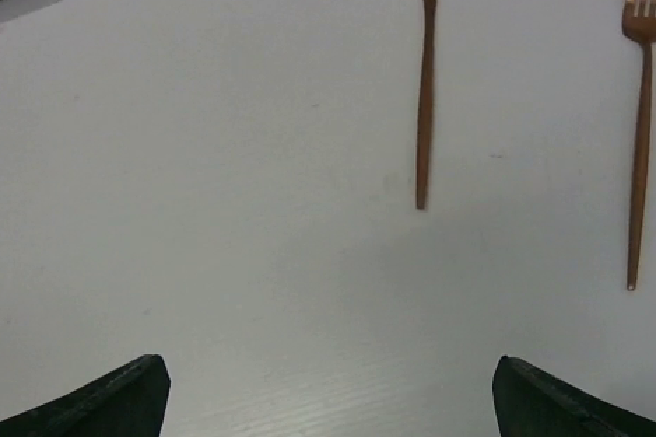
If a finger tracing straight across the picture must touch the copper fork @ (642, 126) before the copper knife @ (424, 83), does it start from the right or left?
right
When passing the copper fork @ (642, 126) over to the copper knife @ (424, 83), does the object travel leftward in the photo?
yes
